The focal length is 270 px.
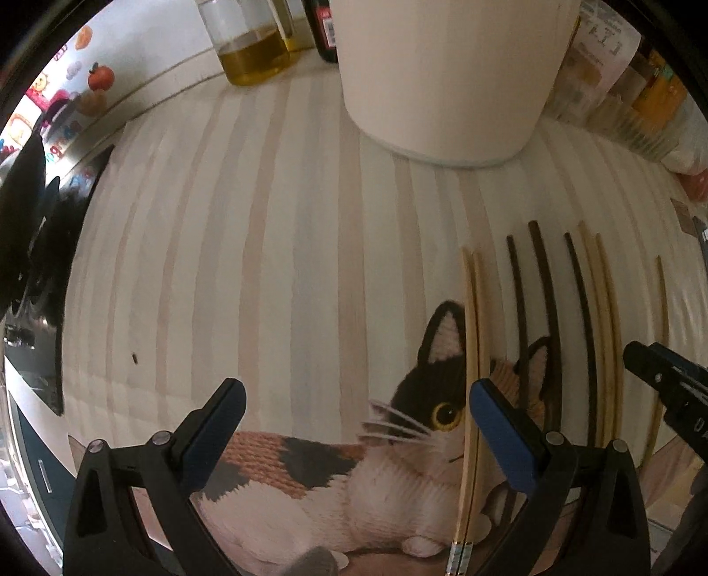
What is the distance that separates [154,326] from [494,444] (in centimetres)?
22.8

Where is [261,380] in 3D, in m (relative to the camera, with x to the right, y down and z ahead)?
(-0.059, 0.049, 0.155)

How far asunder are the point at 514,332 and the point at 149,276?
27.4 cm

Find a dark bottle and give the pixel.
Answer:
(320, 31)

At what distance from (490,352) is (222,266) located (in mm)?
182

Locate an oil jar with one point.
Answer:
(252,40)

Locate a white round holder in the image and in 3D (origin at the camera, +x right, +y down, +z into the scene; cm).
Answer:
(442, 75), at (4.6, -12.2, 10.4)

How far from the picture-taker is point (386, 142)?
0.564 feet

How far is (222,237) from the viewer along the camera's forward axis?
175 millimetres

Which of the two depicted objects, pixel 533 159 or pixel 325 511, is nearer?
pixel 325 511

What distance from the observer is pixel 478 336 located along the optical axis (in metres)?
0.148

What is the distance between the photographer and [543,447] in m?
0.058

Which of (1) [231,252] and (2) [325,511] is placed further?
(1) [231,252]

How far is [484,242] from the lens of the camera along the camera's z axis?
0.159 m

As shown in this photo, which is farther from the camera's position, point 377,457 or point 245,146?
point 245,146

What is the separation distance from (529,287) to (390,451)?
133mm

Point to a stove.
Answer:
[36, 247]

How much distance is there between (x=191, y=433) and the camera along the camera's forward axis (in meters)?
0.064

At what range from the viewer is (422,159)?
173 mm

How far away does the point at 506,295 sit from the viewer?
0.498 feet

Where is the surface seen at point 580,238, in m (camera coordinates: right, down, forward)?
(0.172, -0.049, 0.153)
